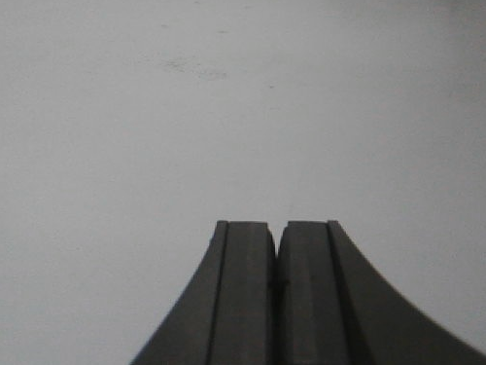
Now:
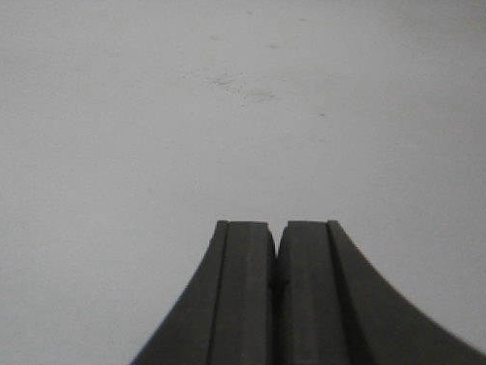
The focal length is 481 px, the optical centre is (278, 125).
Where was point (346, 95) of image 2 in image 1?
[292, 70]
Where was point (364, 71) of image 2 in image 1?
[308, 49]
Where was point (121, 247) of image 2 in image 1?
[98, 206]
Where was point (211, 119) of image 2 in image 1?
[169, 96]
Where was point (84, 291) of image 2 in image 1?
[67, 242]
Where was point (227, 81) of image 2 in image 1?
[182, 63]
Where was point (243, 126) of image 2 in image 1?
[200, 100]
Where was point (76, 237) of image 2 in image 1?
[54, 200]
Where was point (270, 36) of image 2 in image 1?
[219, 23]
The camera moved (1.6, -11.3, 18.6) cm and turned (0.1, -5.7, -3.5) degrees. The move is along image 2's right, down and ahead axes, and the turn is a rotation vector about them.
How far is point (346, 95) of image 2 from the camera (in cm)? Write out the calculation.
Same point in image 1: (292, 70)
Lens distortion: small
Without the rotation = (292, 70) rotated by (-0.1, 5.7, 3.5) degrees = (344, 73)
Disparity in y = 73 − 95 = -22 px
Pixels from centre = 73 − 125 = -52 px
Depth = (focal length × move down − pixels from centre × move ahead) / disparity = (481 × (-11.3) − (-52) × 18.6) / (-22) = (-5435.3 − (-967.2)) / (-22) = -4468.1 / (-22) = 203.1 cm
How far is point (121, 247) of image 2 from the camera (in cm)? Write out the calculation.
Same point in image 1: (98, 206)
Lens distortion: small
Without the rotation = (98, 206) rotated by (-0.1, 5.7, 3.5) degrees = (146, 195)
Disparity in y = 195 − 247 = -52 px
Pixels from centre = 195 − 125 = 70 px
Depth = (focal length × move down − pixels from centre × move ahead) / disparity = (481 × (-11.3) − 70 × 18.6) / (-52) = (-5435.3 − 1302) / (-52) = -6737.3 / (-52) = 129.6 cm
